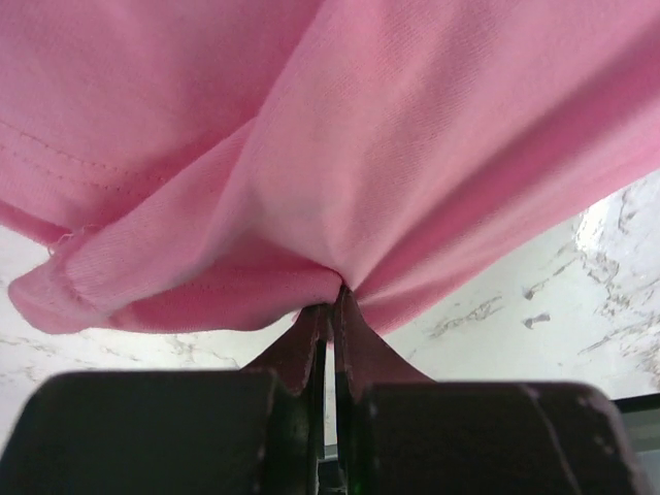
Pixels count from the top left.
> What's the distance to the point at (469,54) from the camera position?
~0.087 m.
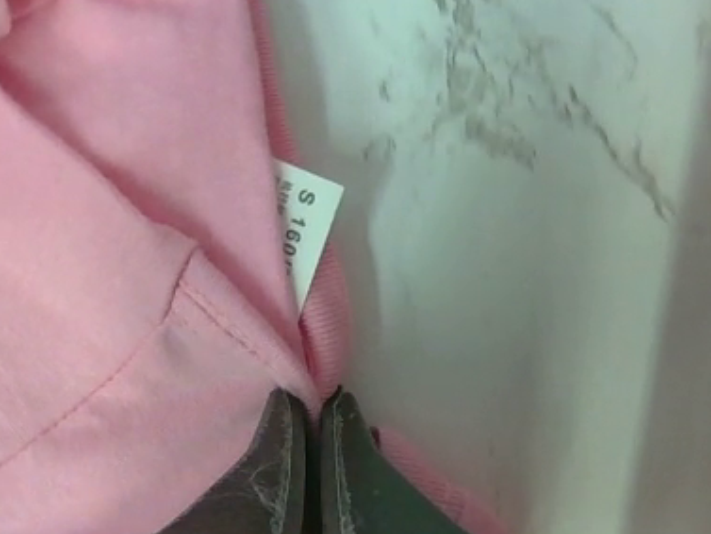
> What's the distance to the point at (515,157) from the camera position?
~0.146 m.
